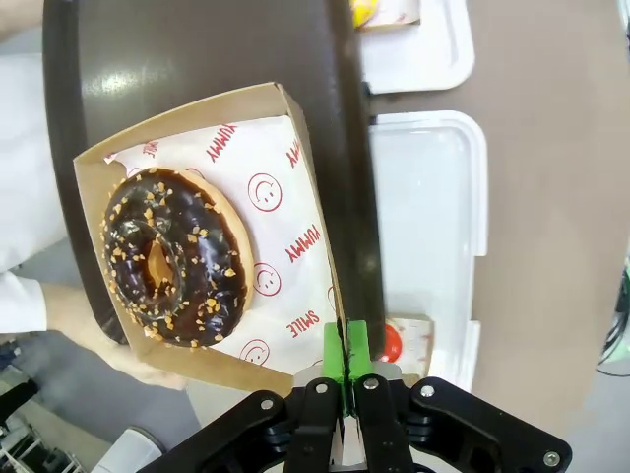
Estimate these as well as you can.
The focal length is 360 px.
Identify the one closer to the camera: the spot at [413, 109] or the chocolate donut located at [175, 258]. The chocolate donut located at [175, 258].
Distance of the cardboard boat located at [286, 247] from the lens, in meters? Roughly 0.165 meters.
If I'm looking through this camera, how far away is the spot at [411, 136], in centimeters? Roughly 40.6 centimeters.
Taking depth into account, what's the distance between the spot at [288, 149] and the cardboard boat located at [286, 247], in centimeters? Roughly 4.5 centimeters.
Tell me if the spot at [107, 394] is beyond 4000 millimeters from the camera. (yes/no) No.
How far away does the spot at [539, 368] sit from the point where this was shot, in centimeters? Roughly 47.5 centimeters.
